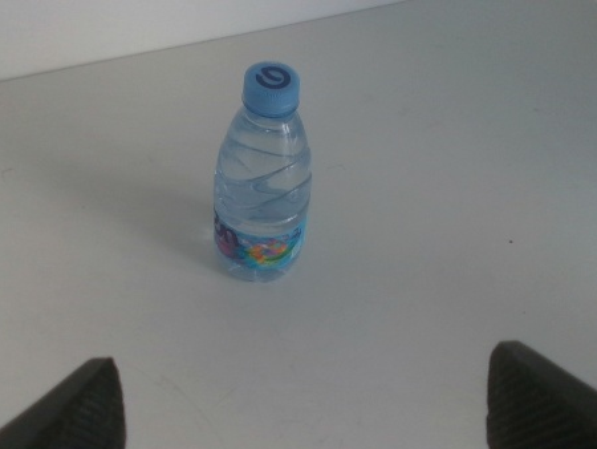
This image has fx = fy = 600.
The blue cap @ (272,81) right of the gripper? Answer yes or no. no
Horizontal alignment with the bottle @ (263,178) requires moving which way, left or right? left
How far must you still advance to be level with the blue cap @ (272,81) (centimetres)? 23.4
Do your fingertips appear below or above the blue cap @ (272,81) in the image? below
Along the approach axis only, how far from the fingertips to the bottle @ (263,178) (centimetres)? 24.5
